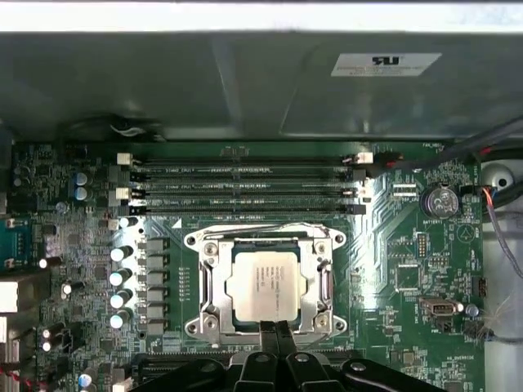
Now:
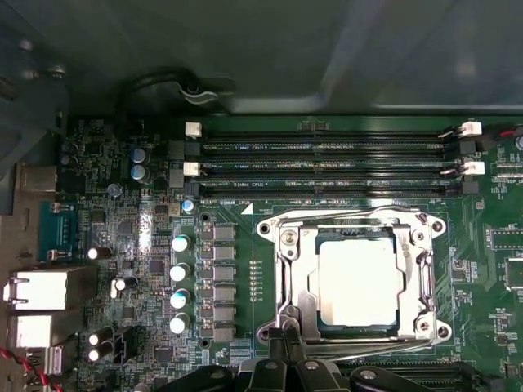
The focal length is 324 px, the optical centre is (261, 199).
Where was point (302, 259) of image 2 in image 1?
[221, 267]
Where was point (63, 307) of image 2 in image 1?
[15, 310]
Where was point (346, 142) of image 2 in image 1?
[262, 166]
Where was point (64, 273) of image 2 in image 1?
[15, 283]
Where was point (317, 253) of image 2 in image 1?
[233, 262]
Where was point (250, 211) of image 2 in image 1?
[179, 226]
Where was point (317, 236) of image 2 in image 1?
[233, 248]
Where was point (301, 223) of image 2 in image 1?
[222, 236]
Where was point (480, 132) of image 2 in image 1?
[371, 161]
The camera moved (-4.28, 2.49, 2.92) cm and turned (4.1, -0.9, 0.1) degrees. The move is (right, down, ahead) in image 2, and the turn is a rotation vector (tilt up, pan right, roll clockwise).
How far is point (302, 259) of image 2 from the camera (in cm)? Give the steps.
Match in image 1: (221, 267)
Lens distortion: small
Corrected for the turn = (221, 267) rotated by (-4.1, 0.9, -0.1) degrees = (226, 292)
Disparity in x = 226 - 302 = -76 px
Pixels from centre = 226 - 261 = -35 px
Depth = (focal length · move right - pixels from centre · move ahead) / disparity = (324 · (-4.28) - (-35) · 2.92) / (-76) = (-1386.72 - (-102.2)) / (-76) = -1284.52 / (-76) = 16.9 cm
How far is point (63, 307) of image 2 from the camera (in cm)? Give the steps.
Match in image 1: (15, 310)
Lens distortion: small
Corrected for the turn = (15, 310) rotated by (-4.1, 0.9, -0.1) degrees = (17, 336)
Disparity in x = 17 - 63 = -46 px
Pixels from centre = 17 - 261 = -244 px
Depth = (focal length · move right - pixels from centre · move ahead) / disparity = (324 · (-4.28) - (-244) · 2.92) / (-46) = (-1386.72 - (-712.48)) / (-46) = -674.24 / (-46) = 14.7 cm
